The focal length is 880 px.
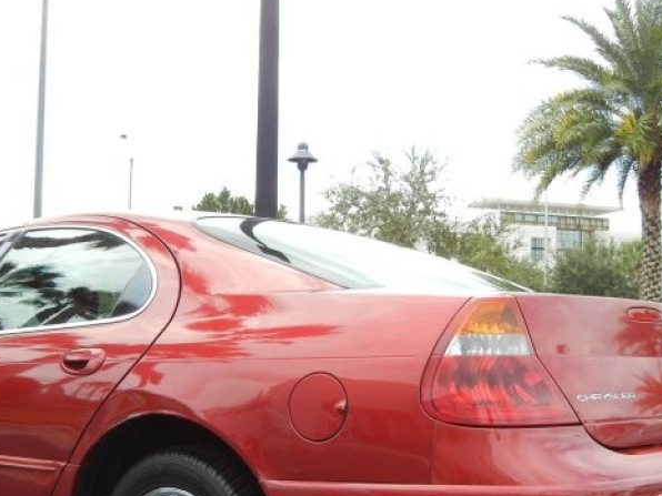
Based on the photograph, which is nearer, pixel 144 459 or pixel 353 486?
pixel 353 486

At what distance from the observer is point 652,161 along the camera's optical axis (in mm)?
20075

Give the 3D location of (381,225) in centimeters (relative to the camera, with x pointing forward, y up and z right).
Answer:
(2964, 73, 167)

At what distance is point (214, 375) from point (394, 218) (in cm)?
2716

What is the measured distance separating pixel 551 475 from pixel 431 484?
0.28m

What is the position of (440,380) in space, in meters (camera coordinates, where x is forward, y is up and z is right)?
(2.20, -0.33, 0.27)

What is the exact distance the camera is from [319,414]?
7.51ft

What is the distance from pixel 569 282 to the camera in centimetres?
3661

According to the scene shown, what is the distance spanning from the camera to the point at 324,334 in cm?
240

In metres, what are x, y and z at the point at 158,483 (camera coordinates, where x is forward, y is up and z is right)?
(2.55, -0.70, -0.51)

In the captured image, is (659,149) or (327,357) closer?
(327,357)

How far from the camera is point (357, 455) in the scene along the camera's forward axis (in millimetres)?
2212

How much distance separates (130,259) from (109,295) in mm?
149

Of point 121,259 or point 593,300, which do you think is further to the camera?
point 121,259

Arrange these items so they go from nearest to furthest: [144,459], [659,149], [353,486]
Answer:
[353,486] → [144,459] → [659,149]

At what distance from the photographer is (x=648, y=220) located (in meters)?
20.8

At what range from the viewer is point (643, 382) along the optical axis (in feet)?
8.08

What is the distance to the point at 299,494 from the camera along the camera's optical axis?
2.26 metres

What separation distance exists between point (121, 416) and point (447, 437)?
1.04 metres

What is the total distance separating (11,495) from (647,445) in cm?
202

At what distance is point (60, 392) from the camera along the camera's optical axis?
9.23 ft

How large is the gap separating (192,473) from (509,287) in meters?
1.26

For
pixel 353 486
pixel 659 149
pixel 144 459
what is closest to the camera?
pixel 353 486
